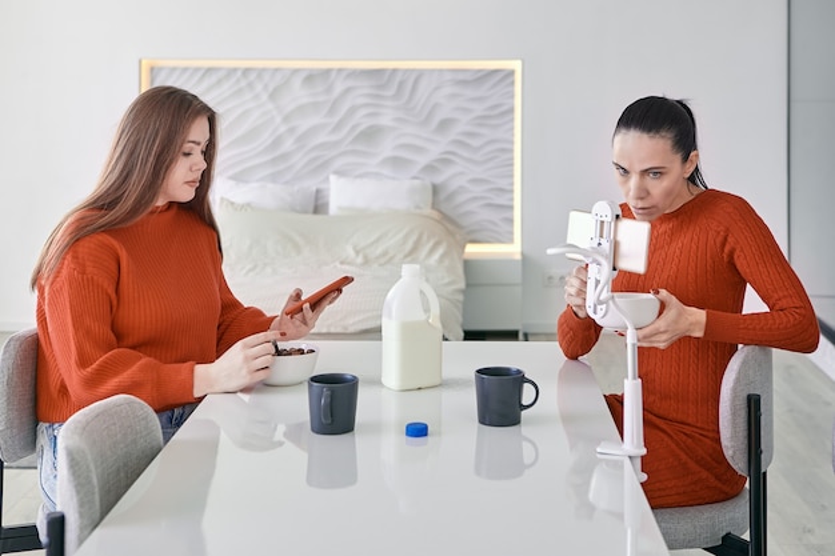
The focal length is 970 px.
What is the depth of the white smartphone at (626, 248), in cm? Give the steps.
Edges: (567, 233), (648, 248)
Actual size across the line of sight ≈ 11.8 cm
Size in the image = √((648 − 567)² + (248 − 233)²) = 82 px
Depth = focal length × actual size ÷ size in the image = 970 × 11.8 ÷ 82 = 139.6 cm
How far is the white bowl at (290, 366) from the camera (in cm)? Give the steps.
Edges: (263, 383), (318, 348)
Actual size across the line of sight ≈ 11.4 cm
Size in the image = √((318 − 263)² + (383 − 348)²) = 65 px
Depth = focal length × actual size ÷ size in the image = 970 × 11.4 ÷ 65 = 170.1 cm
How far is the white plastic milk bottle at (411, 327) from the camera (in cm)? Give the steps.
Edges: (412, 264), (411, 390)
Actual size across the line of sight ≈ 21.7 cm
Size in the image = √((412 − 411)² + (390 − 264)²) = 126 px
Depth = focal length × actual size ÷ size in the image = 970 × 21.7 ÷ 126 = 167.1 cm
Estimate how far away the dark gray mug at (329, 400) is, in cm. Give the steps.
Edges: (333, 373), (333, 435)
Actual size across the line of sight ≈ 9.1 cm
Size in the image = 435 − 373 = 62 px
Depth = focal length × actual size ÷ size in the image = 970 × 9.1 ÷ 62 = 142.4 cm
